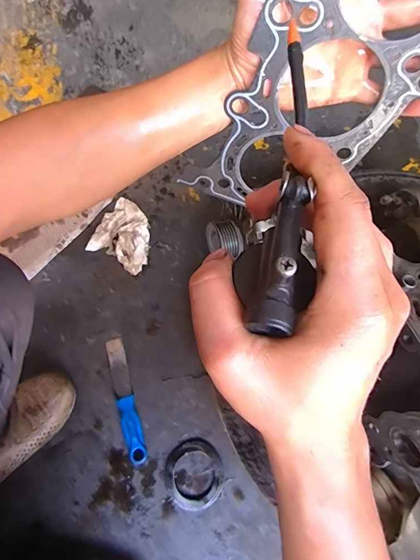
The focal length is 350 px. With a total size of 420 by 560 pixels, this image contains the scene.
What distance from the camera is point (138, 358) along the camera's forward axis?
0.67 m

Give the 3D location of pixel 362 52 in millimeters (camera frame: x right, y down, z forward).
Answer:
(112, -167, 251)

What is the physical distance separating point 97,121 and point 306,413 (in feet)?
0.82

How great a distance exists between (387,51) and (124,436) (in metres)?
0.64

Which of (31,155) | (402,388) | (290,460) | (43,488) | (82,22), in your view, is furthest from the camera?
(82,22)

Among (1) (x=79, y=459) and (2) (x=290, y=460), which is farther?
(1) (x=79, y=459)

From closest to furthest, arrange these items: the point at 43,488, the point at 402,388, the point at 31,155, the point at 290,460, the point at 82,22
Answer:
the point at 290,460
the point at 31,155
the point at 402,388
the point at 43,488
the point at 82,22

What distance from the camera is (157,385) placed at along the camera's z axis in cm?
65.5

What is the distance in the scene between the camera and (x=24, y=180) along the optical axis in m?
0.26

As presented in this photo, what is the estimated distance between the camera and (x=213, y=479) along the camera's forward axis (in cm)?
62.1

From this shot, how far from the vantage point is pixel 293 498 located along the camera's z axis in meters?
0.18

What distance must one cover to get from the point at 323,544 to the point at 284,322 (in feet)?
0.39

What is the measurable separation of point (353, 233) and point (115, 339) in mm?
600

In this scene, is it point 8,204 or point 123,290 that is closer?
point 8,204

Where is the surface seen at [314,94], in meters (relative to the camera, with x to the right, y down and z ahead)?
(0.085, -0.151, 0.278)

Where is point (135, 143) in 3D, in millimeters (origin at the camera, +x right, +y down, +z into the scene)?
(-62, -115, 286)

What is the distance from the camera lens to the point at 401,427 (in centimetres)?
35.2

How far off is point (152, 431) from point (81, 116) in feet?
1.75

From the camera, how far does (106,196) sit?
1.008 ft

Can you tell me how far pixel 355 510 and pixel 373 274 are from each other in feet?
0.40

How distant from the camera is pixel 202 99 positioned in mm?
281

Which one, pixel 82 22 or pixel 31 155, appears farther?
pixel 82 22

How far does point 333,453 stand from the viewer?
0.17 metres
